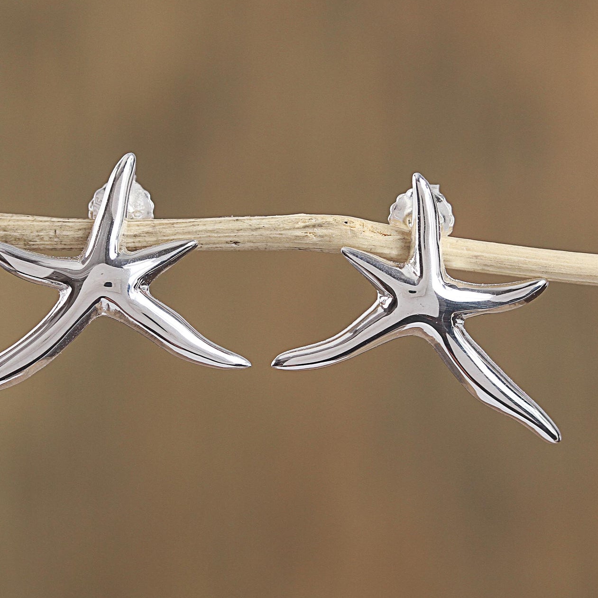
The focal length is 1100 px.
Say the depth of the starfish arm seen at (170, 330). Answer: 9.7 centimeters.
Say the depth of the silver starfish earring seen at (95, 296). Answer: 9.7 centimeters.
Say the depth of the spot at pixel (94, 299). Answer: 9.7 centimeters.
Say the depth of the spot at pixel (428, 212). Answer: 9.9 centimeters.
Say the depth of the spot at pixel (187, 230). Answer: 10.4 centimeters.
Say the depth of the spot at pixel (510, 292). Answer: 9.8 centimeters.
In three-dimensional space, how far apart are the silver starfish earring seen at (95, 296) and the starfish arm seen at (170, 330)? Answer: 0.7 centimeters.
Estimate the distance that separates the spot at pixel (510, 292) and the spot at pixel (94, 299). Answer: 3.7 centimeters.
